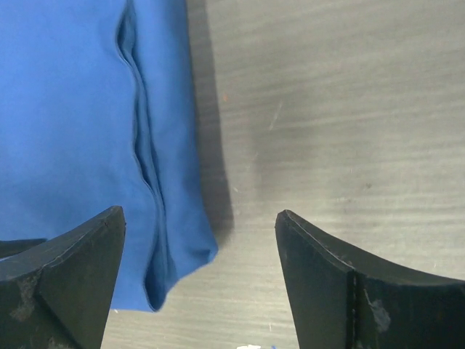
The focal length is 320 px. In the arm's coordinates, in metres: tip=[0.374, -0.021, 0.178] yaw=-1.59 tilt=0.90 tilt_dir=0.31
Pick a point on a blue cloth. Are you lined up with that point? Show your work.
Blue cloth: at (47, 102)
Where the gripper would land if lowered vertically: (266, 190)
Error right in the image ≈ -0.201 m
Error up in the image ≈ 0.088 m
Image right, in the arm's axes = (cos(yaw), sin(yaw)) = (cos(-1.59), sin(-1.59)) = (-0.019, -1.000)
Image up, in the arm's axes = (-sin(yaw), cos(yaw)) = (1.000, -0.019)
Move = error right × image right + error up × image up = -0.201 × (-0.019, -1.000) + 0.088 × (1.000, -0.019) = (0.092, 0.199) m
New position = tip + move = (0.374, -0.021) + (0.092, 0.199) = (0.466, 0.178) m
Length of the move = √(0.092² + 0.199²) = 0.219 m
Lined up (within 0.02 m)? 0.219 ≥ 0.02, so no
